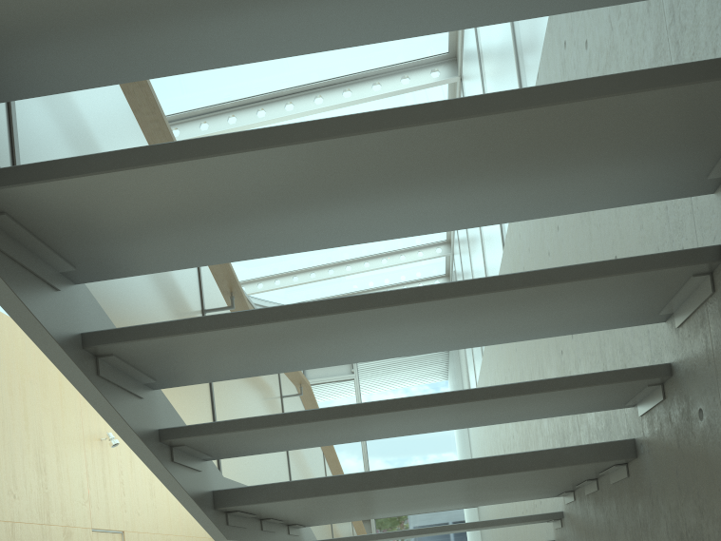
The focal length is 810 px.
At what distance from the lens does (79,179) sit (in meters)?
1.59

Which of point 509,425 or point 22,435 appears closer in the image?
point 509,425

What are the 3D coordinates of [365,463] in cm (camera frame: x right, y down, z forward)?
(7, 341, 1441)

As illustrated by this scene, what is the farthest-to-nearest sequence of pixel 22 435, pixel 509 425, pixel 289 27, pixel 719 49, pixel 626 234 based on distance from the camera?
pixel 22 435, pixel 509 425, pixel 626 234, pixel 719 49, pixel 289 27

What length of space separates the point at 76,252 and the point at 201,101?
7262 mm

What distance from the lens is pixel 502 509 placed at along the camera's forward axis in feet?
28.3

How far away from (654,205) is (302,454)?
3.22 m

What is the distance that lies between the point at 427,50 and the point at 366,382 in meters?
7.35

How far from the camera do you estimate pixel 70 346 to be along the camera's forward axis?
1929mm

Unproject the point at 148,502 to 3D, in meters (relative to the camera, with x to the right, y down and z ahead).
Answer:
(-2.97, 3.13, 10.91)

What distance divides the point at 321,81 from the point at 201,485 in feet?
22.1

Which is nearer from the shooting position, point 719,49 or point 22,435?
point 719,49

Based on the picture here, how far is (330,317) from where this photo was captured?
1973mm

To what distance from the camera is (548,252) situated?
4277mm

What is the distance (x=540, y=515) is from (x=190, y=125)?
609 cm

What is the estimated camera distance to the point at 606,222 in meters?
3.01

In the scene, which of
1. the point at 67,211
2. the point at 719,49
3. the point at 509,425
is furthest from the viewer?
the point at 509,425

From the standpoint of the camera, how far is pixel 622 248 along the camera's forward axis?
2797 mm

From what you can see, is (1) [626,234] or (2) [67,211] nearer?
(2) [67,211]

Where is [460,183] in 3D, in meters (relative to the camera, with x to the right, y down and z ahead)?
(0.20, -0.17, 1.77)

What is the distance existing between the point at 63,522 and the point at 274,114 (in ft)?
15.6

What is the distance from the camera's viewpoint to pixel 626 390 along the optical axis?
2434 mm

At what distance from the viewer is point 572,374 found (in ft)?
12.6
